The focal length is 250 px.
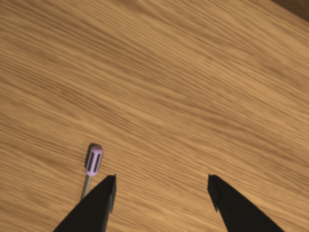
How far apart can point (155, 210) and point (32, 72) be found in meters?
0.32

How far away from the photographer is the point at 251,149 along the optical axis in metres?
0.43

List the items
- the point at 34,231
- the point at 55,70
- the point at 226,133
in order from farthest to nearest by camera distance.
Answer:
the point at 34,231 → the point at 226,133 → the point at 55,70

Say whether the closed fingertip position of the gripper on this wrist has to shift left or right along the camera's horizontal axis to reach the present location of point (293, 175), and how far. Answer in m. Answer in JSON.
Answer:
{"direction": "right", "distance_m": 0.243}

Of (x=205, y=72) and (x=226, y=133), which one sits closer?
(x=205, y=72)

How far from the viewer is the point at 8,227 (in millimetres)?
470

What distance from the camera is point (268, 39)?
37.9cm

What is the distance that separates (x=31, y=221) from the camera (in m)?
0.47

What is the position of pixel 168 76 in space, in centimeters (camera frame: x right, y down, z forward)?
(2.3, -6.1, 39.3)

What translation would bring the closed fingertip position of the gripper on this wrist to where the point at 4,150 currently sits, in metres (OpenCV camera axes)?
(-0.256, 0.019, 0.275)

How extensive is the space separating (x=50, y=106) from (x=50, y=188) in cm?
15.0

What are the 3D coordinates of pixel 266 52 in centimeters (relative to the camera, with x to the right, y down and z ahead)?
(17.0, -9.7, 38.5)

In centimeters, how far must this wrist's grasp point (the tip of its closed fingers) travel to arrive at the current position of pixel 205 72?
27.6

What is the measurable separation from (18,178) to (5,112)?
120 millimetres

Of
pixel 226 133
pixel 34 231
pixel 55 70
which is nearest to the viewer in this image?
pixel 55 70

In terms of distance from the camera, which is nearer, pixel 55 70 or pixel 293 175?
pixel 55 70

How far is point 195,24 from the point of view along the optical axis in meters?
0.37

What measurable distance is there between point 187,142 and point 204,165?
0.05 metres

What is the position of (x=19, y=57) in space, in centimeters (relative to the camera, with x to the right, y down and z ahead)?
(-20.3, -8.7, 38.0)

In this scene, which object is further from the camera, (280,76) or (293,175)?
(293,175)

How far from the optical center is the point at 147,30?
14.65 inches

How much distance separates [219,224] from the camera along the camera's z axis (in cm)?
47.8

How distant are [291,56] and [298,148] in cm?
15.9

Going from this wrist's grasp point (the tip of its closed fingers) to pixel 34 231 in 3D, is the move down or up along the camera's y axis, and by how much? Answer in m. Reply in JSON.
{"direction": "down", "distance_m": 0.178}

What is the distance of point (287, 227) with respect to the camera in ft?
1.58

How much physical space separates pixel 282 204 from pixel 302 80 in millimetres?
231

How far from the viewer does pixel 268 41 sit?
38.0 cm
